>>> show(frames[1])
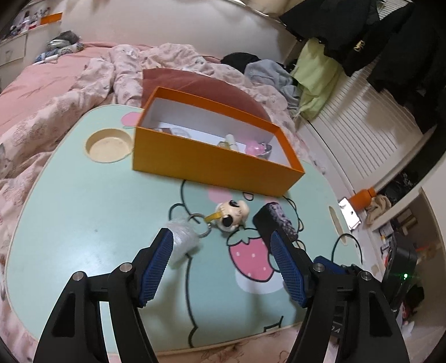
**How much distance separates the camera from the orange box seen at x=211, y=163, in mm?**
212 mm

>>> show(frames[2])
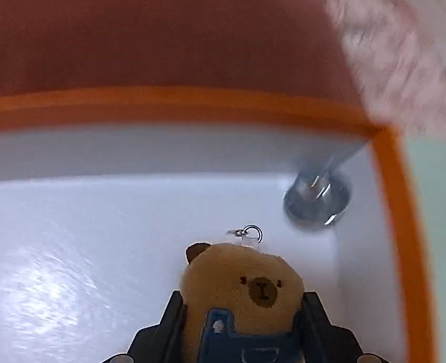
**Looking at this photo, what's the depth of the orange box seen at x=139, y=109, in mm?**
110 mm

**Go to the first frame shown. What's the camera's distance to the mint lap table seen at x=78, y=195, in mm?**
152 mm

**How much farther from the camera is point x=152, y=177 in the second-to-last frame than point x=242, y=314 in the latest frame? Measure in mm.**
114 mm

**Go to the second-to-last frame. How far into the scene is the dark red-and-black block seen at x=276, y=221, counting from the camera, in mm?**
202 mm

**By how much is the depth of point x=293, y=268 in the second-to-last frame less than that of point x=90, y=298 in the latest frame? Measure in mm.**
60 mm

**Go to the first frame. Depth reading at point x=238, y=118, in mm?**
305 mm

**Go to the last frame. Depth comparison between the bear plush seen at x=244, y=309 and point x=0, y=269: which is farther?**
Point x=0, y=269

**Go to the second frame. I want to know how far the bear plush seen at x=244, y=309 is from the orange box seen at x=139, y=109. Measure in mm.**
77 mm

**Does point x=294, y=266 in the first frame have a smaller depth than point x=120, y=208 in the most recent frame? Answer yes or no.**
Yes

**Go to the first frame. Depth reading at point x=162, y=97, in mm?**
252 mm

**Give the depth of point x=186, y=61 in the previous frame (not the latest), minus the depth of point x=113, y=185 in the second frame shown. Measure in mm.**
567 mm

